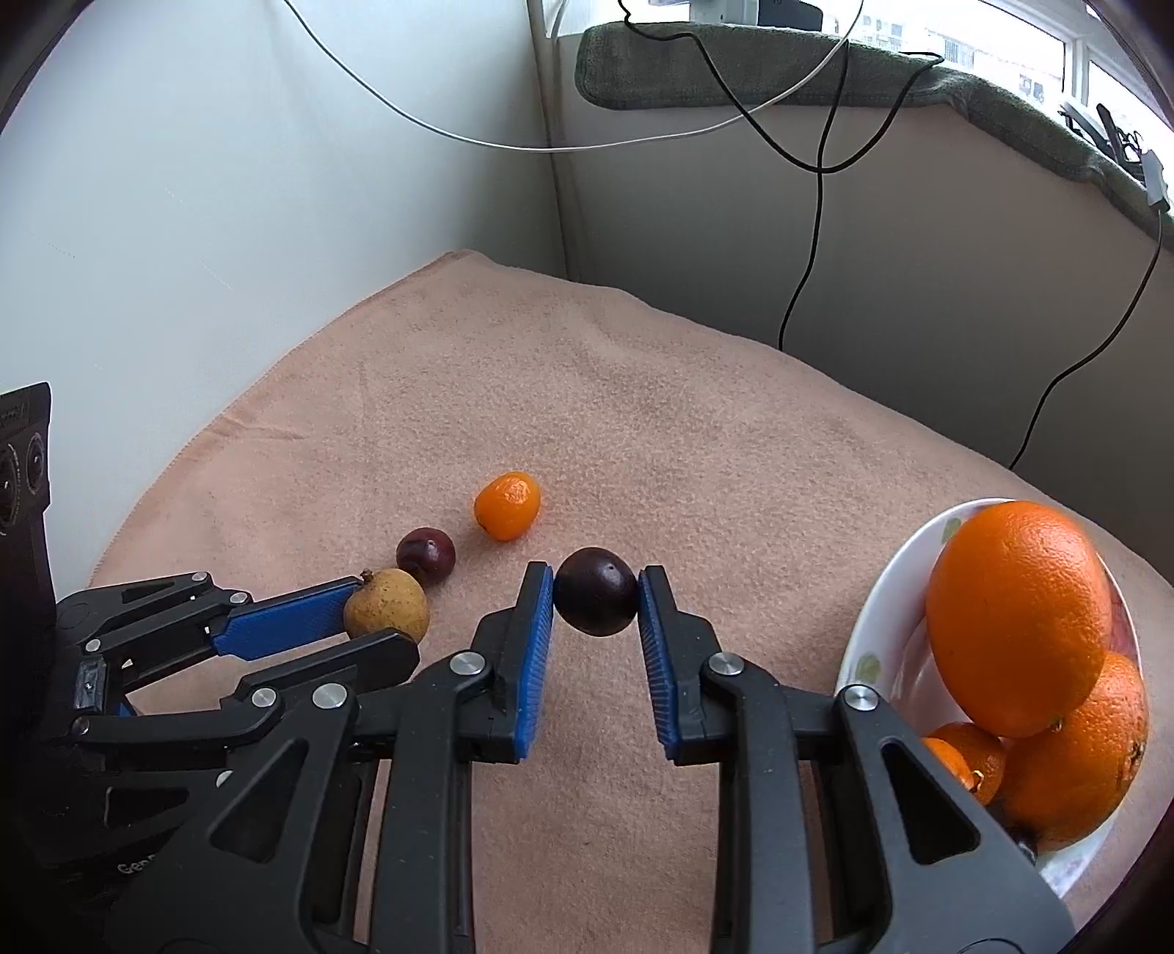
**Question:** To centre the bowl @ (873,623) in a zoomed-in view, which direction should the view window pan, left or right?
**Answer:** Right.

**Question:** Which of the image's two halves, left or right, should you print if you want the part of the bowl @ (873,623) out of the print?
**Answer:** Left.

